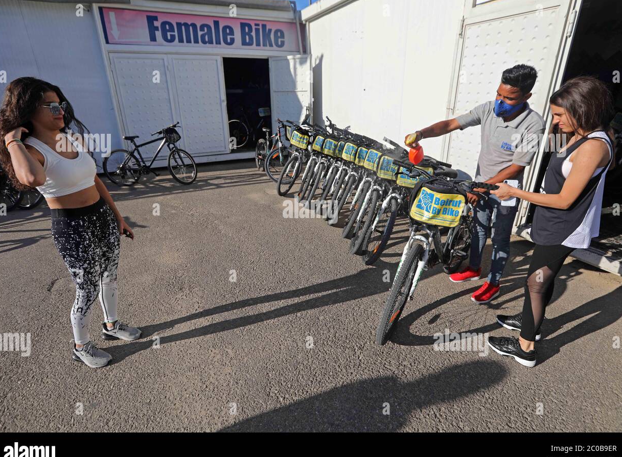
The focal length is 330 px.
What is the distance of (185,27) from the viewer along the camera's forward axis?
8340 mm

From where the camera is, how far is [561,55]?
3809mm

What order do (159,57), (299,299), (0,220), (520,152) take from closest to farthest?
(520,152)
(299,299)
(0,220)
(159,57)

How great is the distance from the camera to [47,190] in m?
2.07

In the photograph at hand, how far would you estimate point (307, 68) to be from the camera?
883 centimetres

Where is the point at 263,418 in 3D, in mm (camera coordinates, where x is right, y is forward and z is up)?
(-314, 2130, -1259)

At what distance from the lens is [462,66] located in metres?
4.89

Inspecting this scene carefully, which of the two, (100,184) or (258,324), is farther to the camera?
(258,324)

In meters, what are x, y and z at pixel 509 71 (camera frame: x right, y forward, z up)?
(1.67, 2.76, 1.32)

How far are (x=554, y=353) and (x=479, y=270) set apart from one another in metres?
1.23

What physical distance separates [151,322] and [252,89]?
11.5 m

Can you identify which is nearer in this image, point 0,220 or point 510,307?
point 510,307

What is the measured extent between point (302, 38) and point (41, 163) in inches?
365

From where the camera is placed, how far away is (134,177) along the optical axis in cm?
761

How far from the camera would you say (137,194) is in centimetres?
692

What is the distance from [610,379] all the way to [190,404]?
3.08m

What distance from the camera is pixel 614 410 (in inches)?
85.5

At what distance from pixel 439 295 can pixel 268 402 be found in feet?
6.94

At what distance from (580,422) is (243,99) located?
13.4m

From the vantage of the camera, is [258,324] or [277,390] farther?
[258,324]

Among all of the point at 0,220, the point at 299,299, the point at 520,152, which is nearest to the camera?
the point at 520,152

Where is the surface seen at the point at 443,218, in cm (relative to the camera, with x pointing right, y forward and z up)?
(104, 255, 8)

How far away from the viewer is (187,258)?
4256 millimetres
